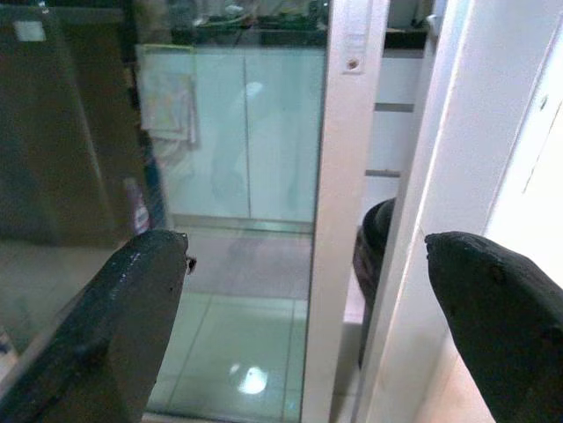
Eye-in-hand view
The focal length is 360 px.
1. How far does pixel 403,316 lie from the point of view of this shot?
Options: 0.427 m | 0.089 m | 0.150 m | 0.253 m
0.427 m
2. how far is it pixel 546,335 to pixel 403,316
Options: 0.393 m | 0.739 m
0.393 m
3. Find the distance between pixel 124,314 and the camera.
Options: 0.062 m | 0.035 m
0.062 m
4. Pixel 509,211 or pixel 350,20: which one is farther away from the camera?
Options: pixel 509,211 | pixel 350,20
pixel 350,20
